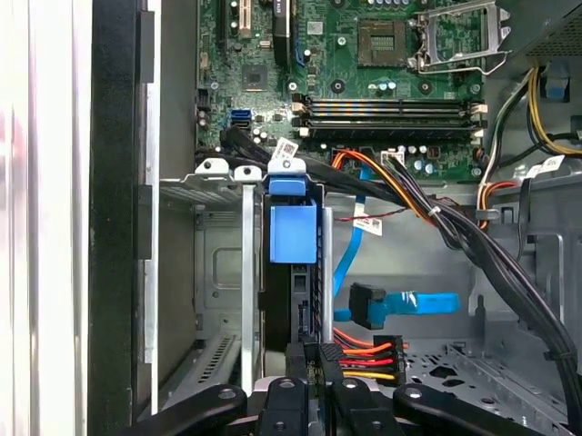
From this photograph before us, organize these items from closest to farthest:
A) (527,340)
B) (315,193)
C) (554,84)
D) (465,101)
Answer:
(315,193), (527,340), (465,101), (554,84)

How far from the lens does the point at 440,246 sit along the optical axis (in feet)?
1.069

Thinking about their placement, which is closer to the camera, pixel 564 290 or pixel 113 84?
pixel 113 84

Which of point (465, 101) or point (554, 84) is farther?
point (554, 84)

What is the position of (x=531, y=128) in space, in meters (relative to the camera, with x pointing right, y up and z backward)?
(0.196, 0.075, -0.288)

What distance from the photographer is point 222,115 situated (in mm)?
309

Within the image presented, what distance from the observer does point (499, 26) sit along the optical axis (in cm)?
28.6

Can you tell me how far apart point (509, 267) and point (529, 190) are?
0.059 metres

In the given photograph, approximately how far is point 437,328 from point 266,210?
0.234 m

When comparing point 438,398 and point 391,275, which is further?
point 391,275

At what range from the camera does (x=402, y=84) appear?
1.021ft

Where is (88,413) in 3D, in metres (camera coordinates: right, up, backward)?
(-0.082, -0.079, -0.147)

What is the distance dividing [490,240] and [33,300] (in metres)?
0.382

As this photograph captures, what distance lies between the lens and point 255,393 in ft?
0.367

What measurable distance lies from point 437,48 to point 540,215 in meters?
0.168

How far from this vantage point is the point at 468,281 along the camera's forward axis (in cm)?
32.3

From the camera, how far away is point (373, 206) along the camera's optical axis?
28.8 centimetres

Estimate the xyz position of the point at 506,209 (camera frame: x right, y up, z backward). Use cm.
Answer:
(16.4, 0.9, -26.8)

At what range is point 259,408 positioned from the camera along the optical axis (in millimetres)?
104

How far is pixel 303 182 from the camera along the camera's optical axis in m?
0.163

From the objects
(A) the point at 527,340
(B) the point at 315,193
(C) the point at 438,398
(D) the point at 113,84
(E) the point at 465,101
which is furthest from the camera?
(E) the point at 465,101

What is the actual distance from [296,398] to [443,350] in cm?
25.6

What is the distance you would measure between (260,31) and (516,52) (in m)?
0.207
